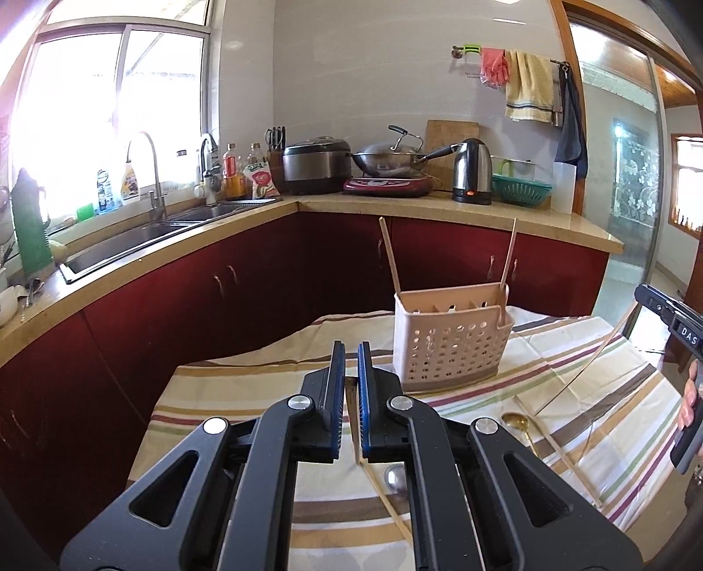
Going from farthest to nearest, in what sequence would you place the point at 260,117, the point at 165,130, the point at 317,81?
the point at 260,117, the point at 317,81, the point at 165,130

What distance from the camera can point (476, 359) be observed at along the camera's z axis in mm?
359

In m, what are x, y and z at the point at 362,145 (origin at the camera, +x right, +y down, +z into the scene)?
(0.057, -0.728, 1.296)

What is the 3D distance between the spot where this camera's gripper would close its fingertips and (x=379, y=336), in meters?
0.411

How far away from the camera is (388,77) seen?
1.073 meters

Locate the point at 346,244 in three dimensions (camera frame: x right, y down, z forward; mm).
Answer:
(-17, -132, 923)

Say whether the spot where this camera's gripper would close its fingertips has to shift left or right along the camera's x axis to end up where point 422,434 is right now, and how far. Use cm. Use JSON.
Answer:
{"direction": "right", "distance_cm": 1.8}

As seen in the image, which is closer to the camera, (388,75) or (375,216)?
(375,216)

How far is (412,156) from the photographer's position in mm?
900

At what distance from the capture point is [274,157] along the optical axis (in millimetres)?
1138

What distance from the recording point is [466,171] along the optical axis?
0.783 meters

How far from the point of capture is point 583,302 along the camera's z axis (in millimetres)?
635

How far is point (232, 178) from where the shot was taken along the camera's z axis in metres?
1.067

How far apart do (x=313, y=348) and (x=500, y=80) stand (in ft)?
4.118

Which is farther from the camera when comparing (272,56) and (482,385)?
(272,56)

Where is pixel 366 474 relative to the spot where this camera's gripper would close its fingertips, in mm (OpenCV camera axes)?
(17, 188, 128)

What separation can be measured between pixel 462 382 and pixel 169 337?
628 mm

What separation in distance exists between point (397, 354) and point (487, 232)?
51.8cm

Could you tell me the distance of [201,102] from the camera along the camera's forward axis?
1.044m

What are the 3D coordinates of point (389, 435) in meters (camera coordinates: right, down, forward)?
(0.010, 0.042, 0.065)

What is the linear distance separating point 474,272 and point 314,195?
0.656 meters

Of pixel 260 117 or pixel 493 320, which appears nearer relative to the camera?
pixel 493 320

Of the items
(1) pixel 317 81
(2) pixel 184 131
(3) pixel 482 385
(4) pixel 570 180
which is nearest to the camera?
(3) pixel 482 385

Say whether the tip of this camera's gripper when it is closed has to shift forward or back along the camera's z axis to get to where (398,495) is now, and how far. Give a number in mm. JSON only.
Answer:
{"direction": "forward", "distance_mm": 98}

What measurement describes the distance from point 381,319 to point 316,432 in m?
0.524

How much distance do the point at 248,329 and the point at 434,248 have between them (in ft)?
2.050

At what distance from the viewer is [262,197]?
1.059m
